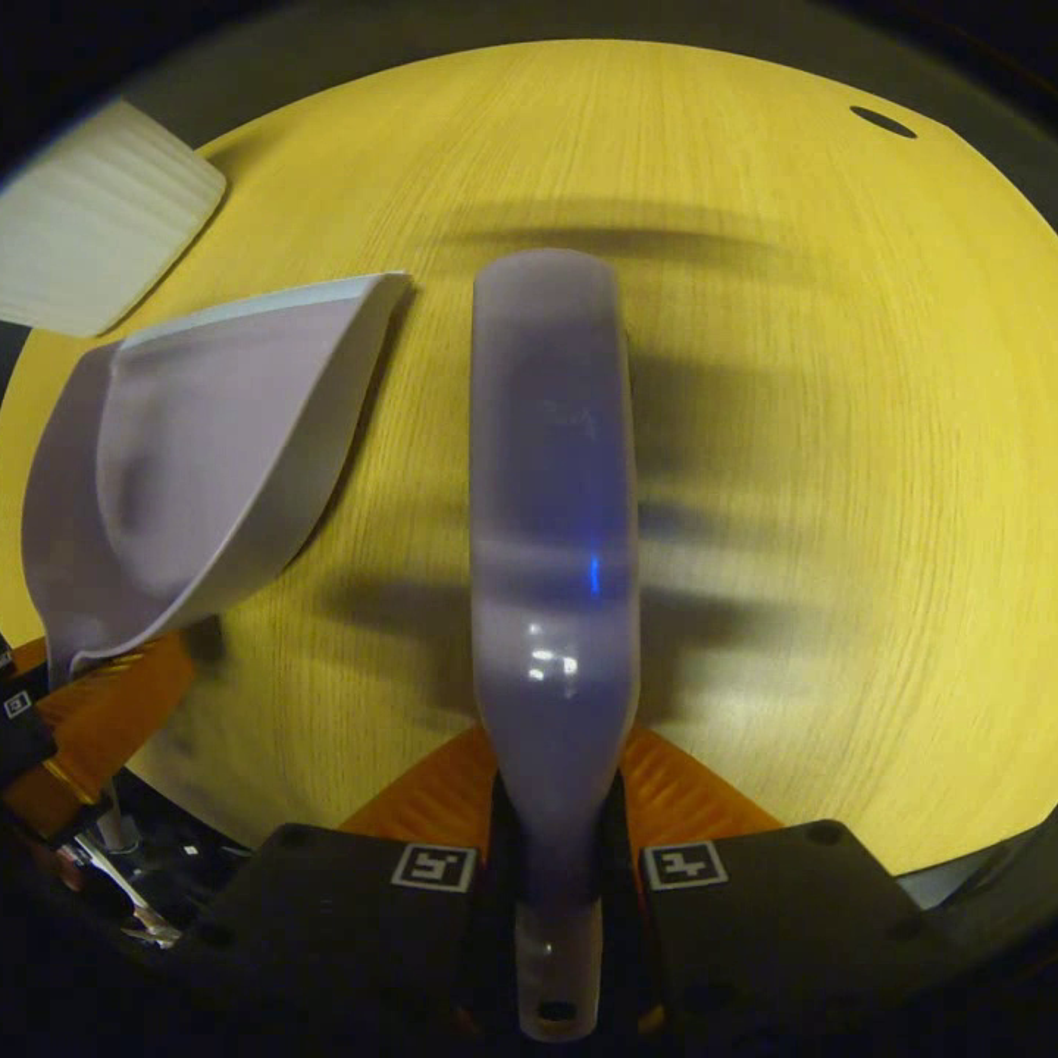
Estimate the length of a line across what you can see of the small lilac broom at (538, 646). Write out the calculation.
Real size ≈ 3.3 cm
Edge pixels: (473, 648), (639, 644)
Size in pixels = √((639 − 473)² + (648 − 644)²) = 166 px
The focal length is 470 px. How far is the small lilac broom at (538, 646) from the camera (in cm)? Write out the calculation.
Depth = focal length × real size ÷ size in pixels = 470 × 3.3 ÷ 166 = 9.3 cm
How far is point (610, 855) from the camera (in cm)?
7.0
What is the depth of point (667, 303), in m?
0.128
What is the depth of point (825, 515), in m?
0.121
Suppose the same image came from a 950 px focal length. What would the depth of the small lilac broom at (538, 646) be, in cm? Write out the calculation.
Depth = focal length × real size ÷ size in pixels = 950 × 3.3 ÷ 166 = 18.9 cm
